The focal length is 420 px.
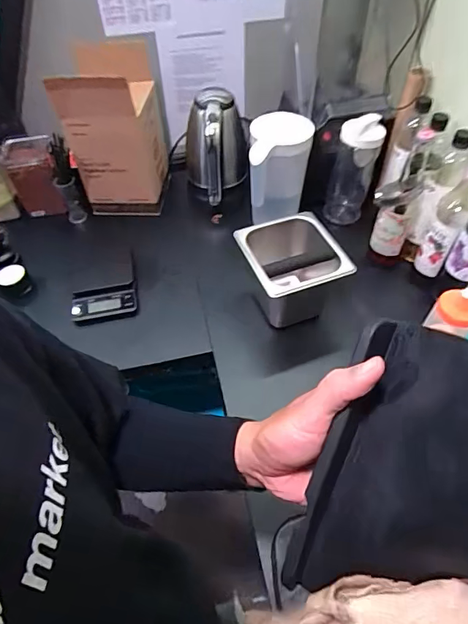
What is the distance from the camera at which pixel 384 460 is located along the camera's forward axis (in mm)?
281

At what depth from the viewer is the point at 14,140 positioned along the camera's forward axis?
0.926m

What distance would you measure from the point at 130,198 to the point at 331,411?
2.737 feet

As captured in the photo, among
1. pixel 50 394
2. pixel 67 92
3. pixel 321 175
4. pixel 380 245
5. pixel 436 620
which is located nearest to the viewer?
pixel 436 620

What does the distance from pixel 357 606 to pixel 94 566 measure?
27.1 centimetres

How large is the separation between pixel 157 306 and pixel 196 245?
0.581 feet

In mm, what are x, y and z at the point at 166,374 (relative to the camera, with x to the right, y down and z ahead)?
(-129, 120, 793)

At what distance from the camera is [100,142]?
876 mm

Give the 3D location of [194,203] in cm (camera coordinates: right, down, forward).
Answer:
(-10.1, -27.8, 106.4)

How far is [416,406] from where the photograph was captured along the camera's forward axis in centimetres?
27.1

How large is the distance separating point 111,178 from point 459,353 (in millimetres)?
863

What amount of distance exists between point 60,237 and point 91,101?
33.6 centimetres

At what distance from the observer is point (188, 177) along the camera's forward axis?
3.461 feet

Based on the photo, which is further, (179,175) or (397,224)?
(179,175)

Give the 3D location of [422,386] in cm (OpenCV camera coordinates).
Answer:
(12.2, 4.8, 27.0)

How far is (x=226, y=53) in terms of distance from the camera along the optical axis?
3.242ft

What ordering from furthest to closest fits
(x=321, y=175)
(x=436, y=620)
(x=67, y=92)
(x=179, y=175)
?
(x=179, y=175) → (x=321, y=175) → (x=67, y=92) → (x=436, y=620)

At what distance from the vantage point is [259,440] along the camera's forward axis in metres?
0.308

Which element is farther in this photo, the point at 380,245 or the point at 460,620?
the point at 380,245

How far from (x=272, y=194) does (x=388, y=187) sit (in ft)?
0.776

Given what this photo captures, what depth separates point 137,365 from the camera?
0.784 metres

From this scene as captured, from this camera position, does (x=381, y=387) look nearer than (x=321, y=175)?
Yes

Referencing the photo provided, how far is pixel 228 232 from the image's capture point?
0.957m
